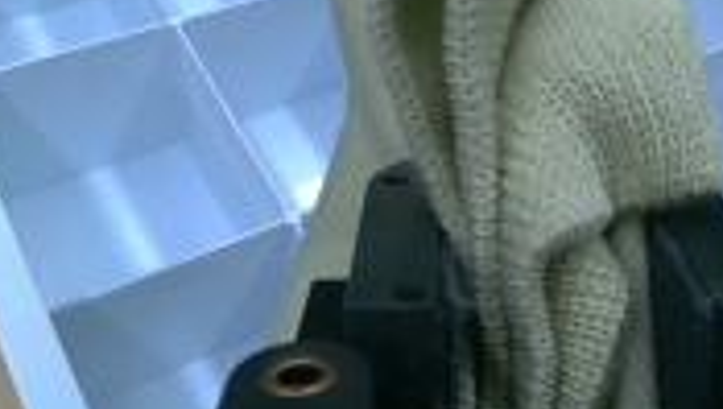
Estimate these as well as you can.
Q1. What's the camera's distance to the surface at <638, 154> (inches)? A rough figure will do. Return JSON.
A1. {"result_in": 3}

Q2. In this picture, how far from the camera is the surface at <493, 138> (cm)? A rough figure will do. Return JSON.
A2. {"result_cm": 8}

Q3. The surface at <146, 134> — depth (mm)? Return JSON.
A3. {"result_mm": 285}

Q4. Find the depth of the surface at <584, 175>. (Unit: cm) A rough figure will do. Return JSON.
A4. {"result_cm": 8}

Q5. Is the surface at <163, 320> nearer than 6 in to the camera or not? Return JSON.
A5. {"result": false}

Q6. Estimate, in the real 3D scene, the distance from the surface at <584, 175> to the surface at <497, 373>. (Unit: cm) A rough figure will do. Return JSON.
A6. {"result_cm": 2}

